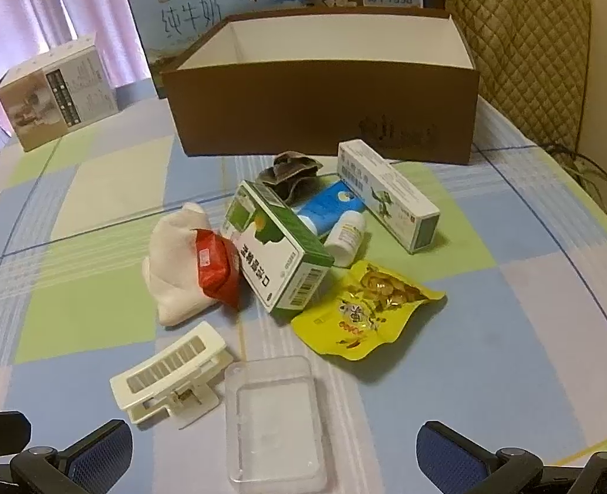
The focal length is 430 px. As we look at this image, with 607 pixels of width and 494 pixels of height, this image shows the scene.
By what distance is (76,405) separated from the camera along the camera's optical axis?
11.64 inches

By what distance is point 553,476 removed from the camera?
7.2 centimetres

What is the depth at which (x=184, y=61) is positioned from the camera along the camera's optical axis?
1.667ft

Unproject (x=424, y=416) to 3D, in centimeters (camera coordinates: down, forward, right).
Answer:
(11.0, 26.9, 8.2)

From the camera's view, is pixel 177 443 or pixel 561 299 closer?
pixel 177 443

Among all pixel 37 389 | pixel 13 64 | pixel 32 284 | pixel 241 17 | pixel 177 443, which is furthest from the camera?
pixel 13 64

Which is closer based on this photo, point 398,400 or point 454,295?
point 398,400

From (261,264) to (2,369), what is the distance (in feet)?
0.869

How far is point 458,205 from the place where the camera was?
0.422m

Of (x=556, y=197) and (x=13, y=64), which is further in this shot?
(x=13, y=64)

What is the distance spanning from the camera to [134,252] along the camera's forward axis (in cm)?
42.2

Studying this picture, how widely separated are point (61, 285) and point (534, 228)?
478 mm

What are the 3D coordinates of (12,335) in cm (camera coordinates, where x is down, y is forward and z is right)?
(7.7, 35.7, -28.7)

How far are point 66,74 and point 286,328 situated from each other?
57.4cm

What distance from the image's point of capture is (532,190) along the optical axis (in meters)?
0.433

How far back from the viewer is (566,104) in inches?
35.49

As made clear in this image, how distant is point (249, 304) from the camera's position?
1.166 feet

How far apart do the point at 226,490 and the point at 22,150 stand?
705 mm

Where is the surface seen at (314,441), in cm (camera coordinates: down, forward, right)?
(12.4, 26.3, 0.8)

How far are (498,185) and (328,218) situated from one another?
0.200 m

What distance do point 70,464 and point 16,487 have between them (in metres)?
0.016

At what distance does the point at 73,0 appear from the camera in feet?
4.124

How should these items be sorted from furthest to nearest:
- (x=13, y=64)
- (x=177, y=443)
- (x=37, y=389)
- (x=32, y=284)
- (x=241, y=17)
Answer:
(x=13, y=64), (x=241, y=17), (x=32, y=284), (x=37, y=389), (x=177, y=443)
